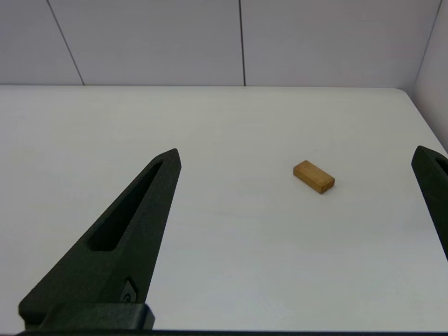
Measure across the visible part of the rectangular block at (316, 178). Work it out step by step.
Actual size ~ 6.2 cm
Endpoints: (297, 165), (330, 188)
Size in pixels = sqrt((330 - 297)**2 + (188 - 165)**2) = 40 px
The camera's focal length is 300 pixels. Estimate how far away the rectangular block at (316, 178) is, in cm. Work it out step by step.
Depth = focal length * actual size / size in pixels = 300 * 6.2 / 40 = 46.5 cm
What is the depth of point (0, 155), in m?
0.506
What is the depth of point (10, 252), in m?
0.354
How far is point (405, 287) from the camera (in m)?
0.317
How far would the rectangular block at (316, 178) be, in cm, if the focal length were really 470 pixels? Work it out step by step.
Depth = focal length * actual size / size in pixels = 470 * 6.2 / 40 = 72.8 cm
